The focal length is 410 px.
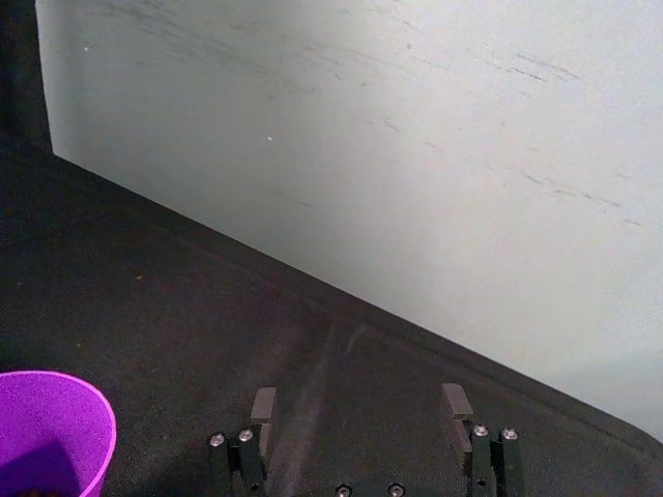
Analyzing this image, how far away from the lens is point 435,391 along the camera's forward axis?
0.33m

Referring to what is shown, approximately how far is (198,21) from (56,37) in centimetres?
31.2

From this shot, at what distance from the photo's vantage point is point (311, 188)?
716mm

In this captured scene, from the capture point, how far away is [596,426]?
14.08 inches

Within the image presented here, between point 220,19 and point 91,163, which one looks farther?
point 91,163

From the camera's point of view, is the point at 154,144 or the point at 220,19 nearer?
the point at 220,19

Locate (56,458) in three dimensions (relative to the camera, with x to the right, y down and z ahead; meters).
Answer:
(-0.114, 0.087, 0.168)

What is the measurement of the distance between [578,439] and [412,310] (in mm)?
410

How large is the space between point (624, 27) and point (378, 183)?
0.37m

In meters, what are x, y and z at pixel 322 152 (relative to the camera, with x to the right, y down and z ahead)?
(-0.013, -0.162, 0.685)

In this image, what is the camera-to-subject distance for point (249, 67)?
26.46 inches

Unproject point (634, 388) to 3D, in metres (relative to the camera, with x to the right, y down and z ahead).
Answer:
(0.498, 0.229, 0.662)

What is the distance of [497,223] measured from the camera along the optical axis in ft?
2.08

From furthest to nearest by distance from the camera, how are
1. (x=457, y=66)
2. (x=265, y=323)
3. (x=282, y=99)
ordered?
(x=282, y=99) > (x=457, y=66) > (x=265, y=323)

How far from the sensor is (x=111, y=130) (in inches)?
31.65

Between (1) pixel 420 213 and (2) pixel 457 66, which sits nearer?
(2) pixel 457 66

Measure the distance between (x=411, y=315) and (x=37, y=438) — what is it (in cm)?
64.4

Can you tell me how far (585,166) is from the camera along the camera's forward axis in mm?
568

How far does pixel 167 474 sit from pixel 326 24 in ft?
2.00

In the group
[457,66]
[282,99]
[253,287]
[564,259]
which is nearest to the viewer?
[253,287]

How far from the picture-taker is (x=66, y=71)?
785 millimetres

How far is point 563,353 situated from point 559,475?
433 mm

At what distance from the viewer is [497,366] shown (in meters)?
0.39
